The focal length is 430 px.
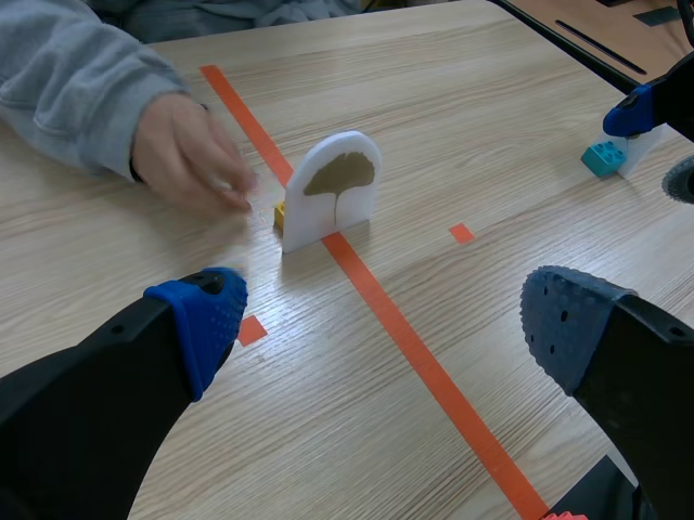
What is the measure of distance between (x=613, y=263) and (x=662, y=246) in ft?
0.25

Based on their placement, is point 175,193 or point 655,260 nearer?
point 175,193

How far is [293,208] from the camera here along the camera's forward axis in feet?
1.06

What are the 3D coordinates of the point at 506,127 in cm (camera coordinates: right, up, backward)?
(19.3, 17.6, -52.4)

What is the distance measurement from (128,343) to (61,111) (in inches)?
12.94

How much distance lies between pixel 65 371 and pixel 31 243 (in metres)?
0.33

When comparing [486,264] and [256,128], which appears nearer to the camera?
[486,264]

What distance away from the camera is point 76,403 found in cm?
6.7

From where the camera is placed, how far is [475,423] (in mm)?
304

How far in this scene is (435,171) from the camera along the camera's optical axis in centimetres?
45.4

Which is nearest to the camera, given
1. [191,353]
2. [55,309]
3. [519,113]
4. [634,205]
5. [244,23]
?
[191,353]

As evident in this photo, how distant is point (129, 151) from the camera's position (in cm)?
32.6

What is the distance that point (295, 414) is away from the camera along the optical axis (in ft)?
0.94

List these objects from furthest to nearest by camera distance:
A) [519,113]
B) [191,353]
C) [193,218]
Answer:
1. [519,113]
2. [193,218]
3. [191,353]

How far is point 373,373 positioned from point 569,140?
41.5cm

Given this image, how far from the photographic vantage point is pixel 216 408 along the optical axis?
280 mm

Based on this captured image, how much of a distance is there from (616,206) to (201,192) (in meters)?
0.44

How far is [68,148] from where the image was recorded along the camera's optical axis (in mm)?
336

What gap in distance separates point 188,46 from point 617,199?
0.54m

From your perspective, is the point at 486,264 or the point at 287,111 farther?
the point at 287,111

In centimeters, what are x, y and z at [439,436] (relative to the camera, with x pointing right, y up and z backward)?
(6.2, -11.6, -29.4)

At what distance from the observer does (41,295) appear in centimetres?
30.4

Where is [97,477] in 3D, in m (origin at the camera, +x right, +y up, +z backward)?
(-0.043, -0.035, -0.071)
